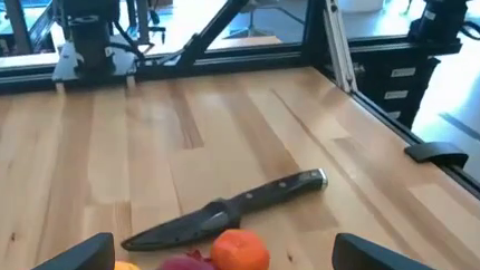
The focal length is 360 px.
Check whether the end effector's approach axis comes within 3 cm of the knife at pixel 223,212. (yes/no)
no
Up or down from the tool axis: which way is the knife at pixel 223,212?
down
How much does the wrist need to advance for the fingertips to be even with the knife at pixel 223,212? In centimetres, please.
18.4 cm
